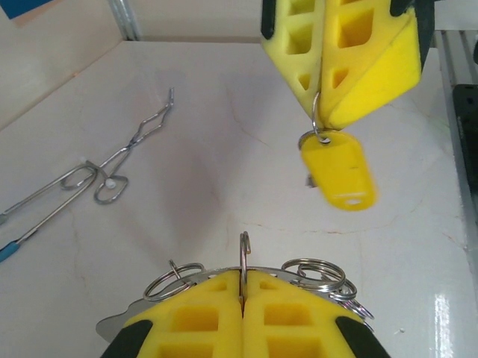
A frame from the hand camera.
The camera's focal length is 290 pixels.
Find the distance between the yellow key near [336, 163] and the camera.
10.0 centimetres
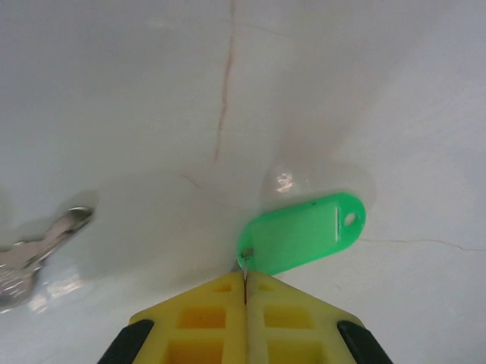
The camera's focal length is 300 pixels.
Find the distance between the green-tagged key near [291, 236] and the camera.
9.9 centimetres
